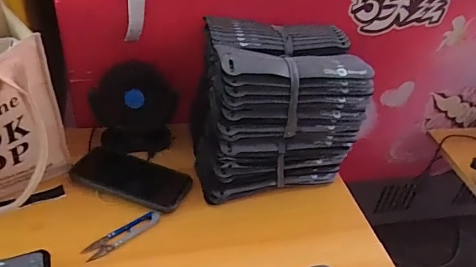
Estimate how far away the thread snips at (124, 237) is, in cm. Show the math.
Edge pixels: (85, 261), (160, 217)
True span ≈ 11.0 cm
Apparent span = √((160 − 85)² + (261 − 217)²) = 87 px
Focal length ≈ 410 px
Depth = focal length × true span ÷ apparent span = 410 × 11.0 ÷ 87 = 51.8 cm
